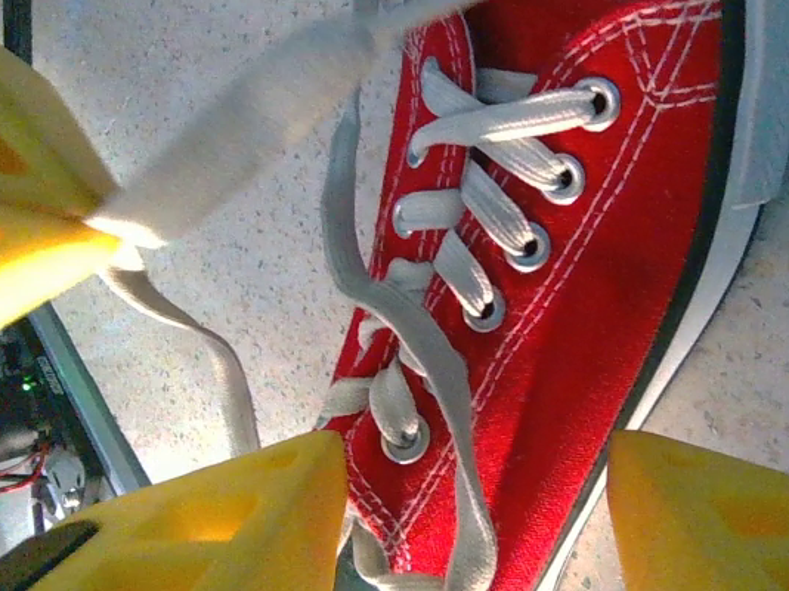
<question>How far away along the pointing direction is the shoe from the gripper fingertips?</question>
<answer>Approximately 40 mm</answer>
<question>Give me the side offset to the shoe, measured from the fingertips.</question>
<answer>Right 22 mm</answer>
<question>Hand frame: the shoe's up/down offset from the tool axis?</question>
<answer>Up 45 mm</answer>
